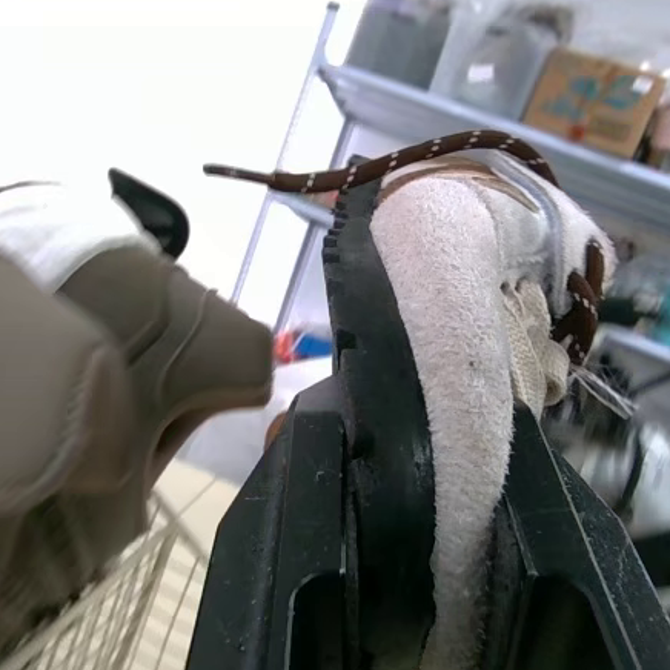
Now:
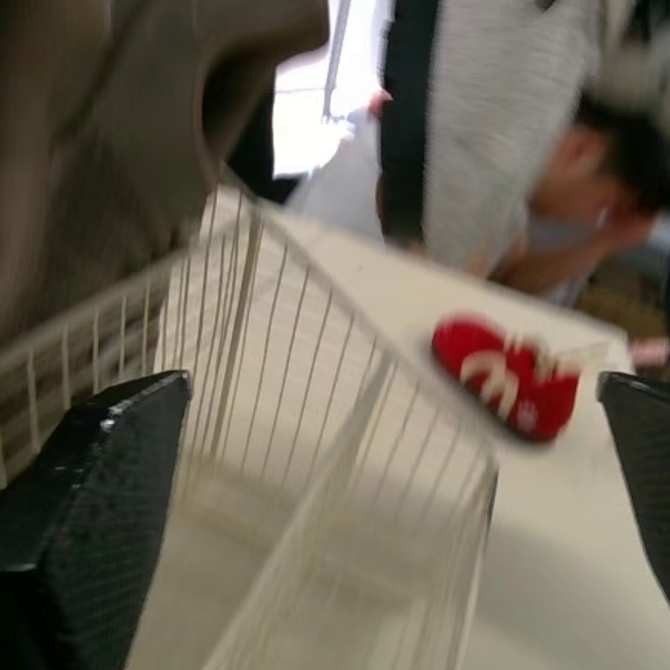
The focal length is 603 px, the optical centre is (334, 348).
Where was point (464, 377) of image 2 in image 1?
hidden
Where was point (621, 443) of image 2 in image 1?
on the gripper
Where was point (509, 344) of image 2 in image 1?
hidden
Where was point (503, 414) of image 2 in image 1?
out of view
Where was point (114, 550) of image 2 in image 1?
on the gripper
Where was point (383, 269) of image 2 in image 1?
hidden
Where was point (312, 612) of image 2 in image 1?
out of view
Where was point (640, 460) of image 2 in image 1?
on the gripper
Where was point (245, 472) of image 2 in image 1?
out of view
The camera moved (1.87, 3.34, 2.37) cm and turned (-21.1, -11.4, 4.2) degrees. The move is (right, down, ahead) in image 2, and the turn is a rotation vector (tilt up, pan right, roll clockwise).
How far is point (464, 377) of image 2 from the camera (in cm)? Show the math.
Match in image 1: hidden, so can't triangulate
Depth by eye ≈ 51.8 cm
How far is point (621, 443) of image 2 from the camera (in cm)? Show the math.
Match in image 1: it moves with the camera, so can't triangulate
Depth by eye ≈ 9.5 cm
